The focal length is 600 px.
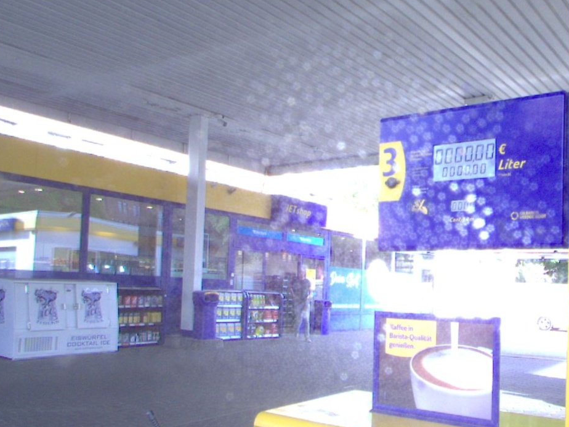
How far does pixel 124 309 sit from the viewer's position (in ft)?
40.4

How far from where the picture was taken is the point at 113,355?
10.7 m

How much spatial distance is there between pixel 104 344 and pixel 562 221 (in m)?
10.8

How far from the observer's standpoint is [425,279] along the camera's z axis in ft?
80.7

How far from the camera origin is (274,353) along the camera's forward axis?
1204cm

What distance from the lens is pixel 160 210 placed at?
1479 centimetres

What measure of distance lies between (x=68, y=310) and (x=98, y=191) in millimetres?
2541

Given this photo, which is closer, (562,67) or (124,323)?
(562,67)

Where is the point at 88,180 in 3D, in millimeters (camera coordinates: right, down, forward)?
(-3571, -542, 11940)

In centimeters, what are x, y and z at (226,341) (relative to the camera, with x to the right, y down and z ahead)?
(-127, 278, 1378)

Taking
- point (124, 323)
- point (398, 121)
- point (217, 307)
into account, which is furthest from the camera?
point (217, 307)

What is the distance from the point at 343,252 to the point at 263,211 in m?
11.9

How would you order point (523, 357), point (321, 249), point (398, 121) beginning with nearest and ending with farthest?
1. point (398, 121)
2. point (523, 357)
3. point (321, 249)

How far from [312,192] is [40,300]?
65.2 m

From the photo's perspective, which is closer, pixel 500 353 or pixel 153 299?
pixel 153 299

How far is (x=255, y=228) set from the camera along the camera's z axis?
1536cm

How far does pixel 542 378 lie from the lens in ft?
32.8

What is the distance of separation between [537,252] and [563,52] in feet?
1.51

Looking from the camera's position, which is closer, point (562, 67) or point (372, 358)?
point (562, 67)

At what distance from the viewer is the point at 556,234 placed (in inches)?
46.0

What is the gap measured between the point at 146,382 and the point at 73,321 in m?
2.61

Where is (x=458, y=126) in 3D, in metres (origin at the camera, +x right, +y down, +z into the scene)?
(0.40, -0.19, 1.36)

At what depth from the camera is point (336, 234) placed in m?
17.9
